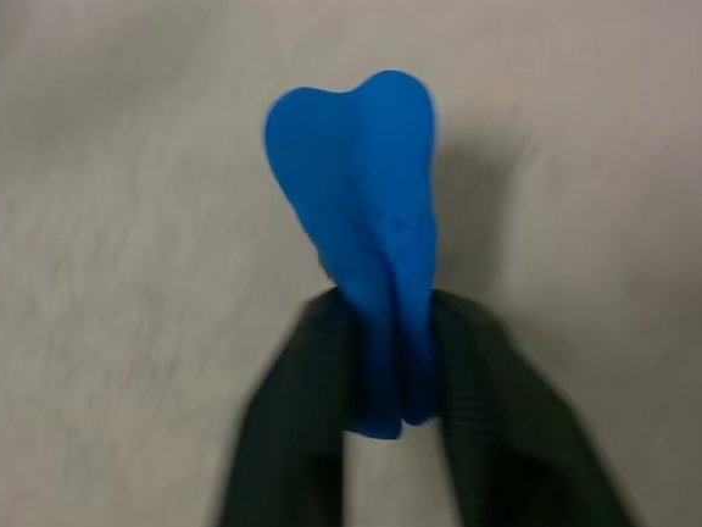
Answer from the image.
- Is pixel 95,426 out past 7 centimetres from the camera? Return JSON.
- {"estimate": true}
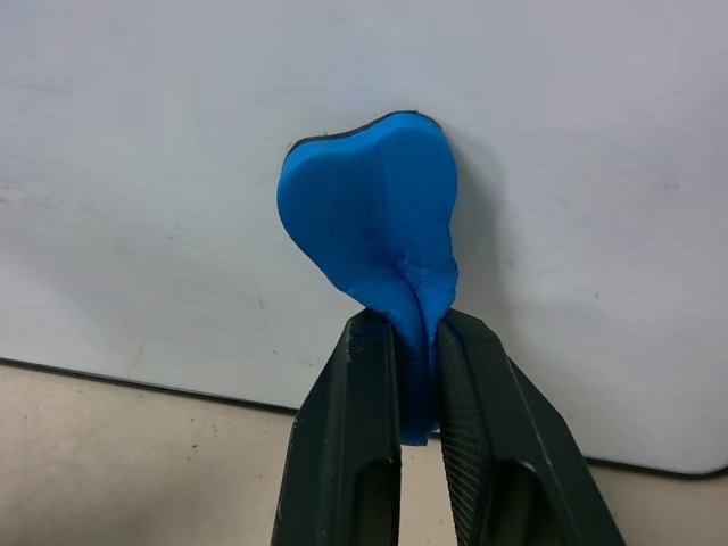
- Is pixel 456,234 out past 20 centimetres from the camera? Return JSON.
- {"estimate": false}
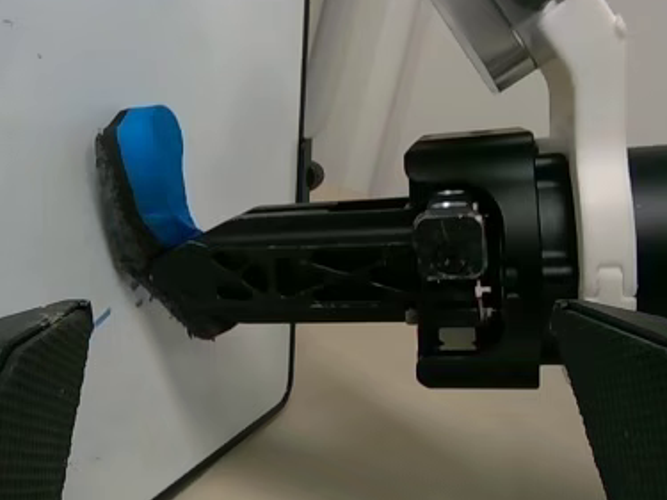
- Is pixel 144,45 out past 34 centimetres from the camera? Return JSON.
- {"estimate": false}
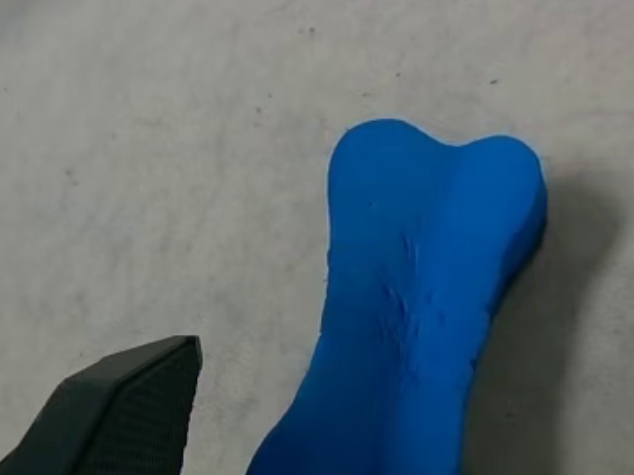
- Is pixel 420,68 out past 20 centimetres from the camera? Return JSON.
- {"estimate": false}
